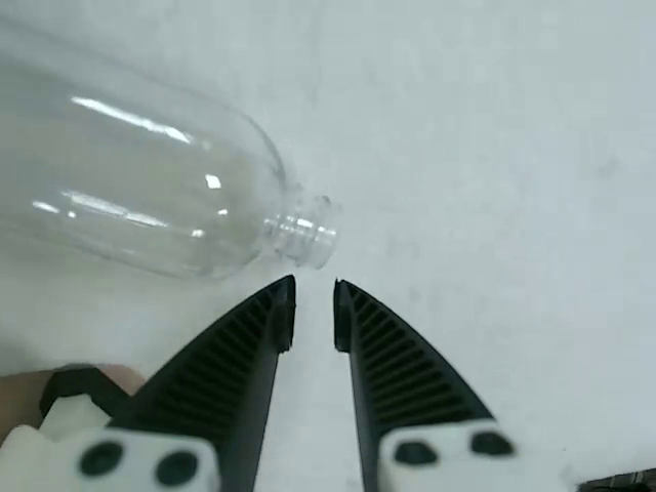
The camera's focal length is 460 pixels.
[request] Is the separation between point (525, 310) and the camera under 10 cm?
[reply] No
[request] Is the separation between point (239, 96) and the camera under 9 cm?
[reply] No
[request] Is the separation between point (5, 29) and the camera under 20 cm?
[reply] Yes
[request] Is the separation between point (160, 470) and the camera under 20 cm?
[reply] Yes
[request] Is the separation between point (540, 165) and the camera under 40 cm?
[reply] Yes
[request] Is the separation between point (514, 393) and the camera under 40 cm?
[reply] Yes
